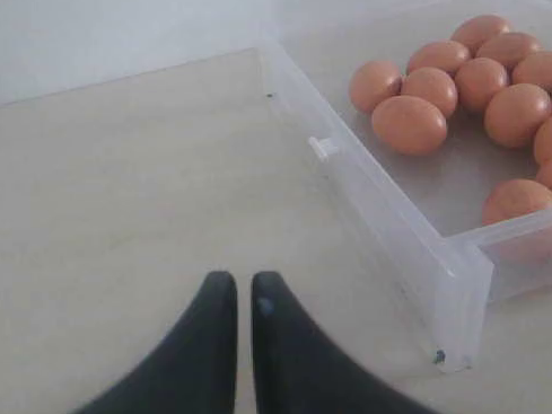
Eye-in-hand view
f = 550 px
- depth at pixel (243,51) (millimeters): 642
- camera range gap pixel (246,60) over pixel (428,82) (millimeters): 199
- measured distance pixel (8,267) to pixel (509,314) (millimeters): 331
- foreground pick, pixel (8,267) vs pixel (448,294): pixel (448,294)
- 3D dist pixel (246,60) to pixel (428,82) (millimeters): 258
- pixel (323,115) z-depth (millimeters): 363
